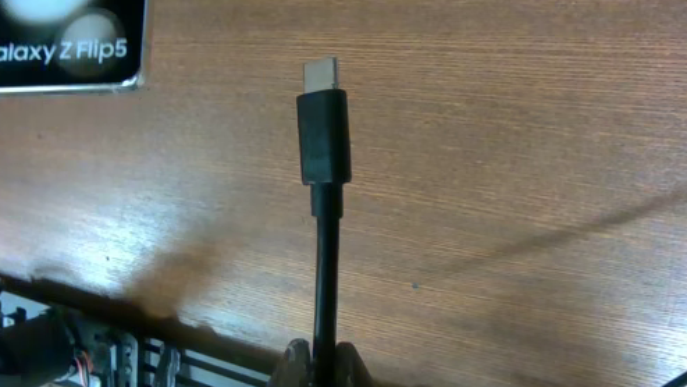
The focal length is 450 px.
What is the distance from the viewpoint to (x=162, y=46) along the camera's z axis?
388mm

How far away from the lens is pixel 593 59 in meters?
0.275

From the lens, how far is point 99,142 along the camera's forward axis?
0.424 meters

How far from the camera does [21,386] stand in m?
0.361

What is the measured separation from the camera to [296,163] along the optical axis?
1.149 ft

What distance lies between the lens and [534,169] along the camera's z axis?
0.291m

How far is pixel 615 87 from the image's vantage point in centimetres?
27.2

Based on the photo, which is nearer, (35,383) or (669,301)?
(669,301)

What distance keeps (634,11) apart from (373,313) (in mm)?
255

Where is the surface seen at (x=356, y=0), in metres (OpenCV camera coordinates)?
(0.009, -0.137, 0.323)

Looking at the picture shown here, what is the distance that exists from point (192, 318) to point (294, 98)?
217 mm

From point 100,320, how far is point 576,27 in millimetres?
453

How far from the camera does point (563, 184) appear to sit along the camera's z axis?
0.940 feet

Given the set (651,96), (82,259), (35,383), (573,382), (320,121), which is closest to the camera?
(320,121)

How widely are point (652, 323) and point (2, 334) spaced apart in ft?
1.605

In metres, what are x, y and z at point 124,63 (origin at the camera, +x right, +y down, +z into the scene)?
(-0.079, -0.047, 0.161)

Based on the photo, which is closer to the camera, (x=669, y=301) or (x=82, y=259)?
(x=669, y=301)

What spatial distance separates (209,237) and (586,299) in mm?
288

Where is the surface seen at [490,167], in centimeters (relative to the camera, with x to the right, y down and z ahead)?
(9.6, -1.7, 30.1)

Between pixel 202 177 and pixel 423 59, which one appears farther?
pixel 202 177

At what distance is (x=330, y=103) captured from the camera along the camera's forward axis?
0.097 metres

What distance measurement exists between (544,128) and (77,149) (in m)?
0.417

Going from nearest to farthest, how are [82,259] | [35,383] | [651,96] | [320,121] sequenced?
1. [320,121]
2. [651,96]
3. [35,383]
4. [82,259]
